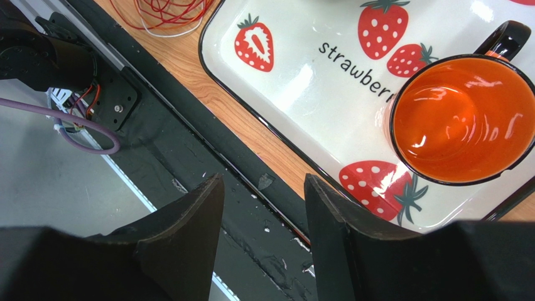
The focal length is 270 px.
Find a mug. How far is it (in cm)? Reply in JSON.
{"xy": [459, 117], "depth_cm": 24.8}
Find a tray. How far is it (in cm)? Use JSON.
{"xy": [289, 76], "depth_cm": 30.4}
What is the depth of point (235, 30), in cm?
31.9
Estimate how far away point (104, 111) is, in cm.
38.2
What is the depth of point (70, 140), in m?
0.409
